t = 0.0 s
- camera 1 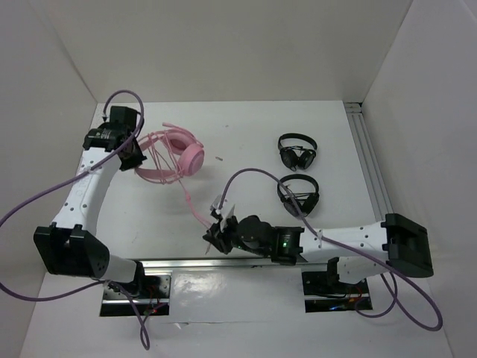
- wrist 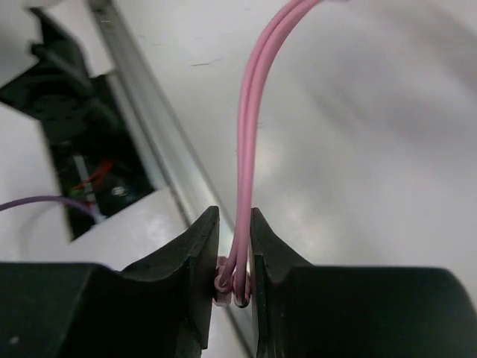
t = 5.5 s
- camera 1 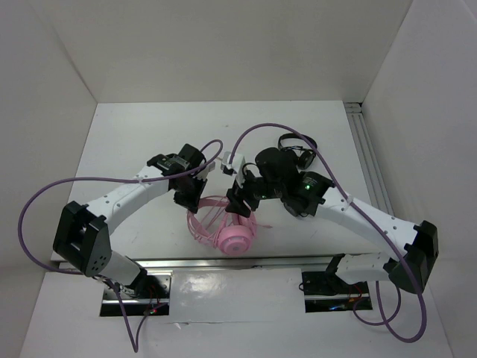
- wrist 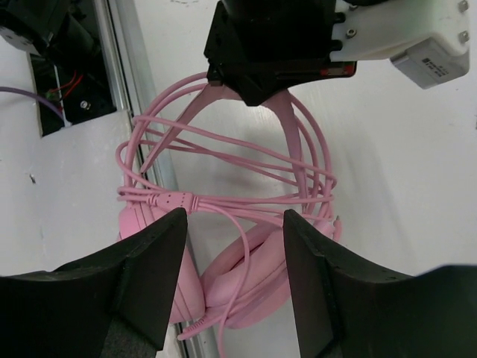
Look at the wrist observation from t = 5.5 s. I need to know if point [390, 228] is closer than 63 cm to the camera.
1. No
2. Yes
2
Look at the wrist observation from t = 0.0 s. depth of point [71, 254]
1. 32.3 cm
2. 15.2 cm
1
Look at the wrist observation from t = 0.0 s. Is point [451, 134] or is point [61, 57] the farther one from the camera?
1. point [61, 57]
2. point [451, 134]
2
